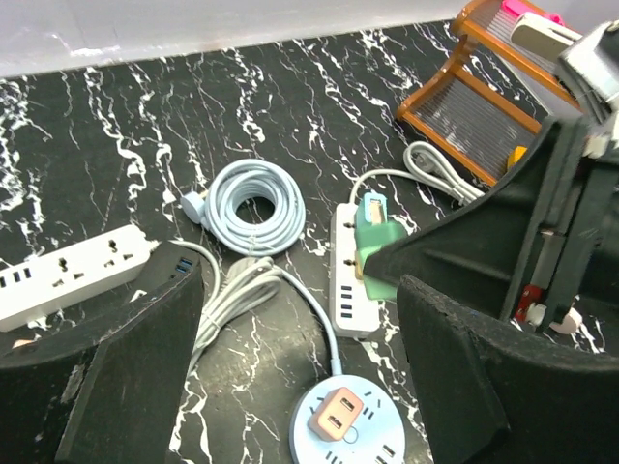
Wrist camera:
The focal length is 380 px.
Prompt: With axes x right, y down, z forward, give the vector in cm that goes from the camera to the white power strip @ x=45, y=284.
Response: (-25.1, 4.9, 36.7)

Prompt: With x right, y down, z forward as the camera axes, give the position of the plug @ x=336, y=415 relative to the gripper's fingertips in cm.
Response: (3.0, 13.3, 16.7)

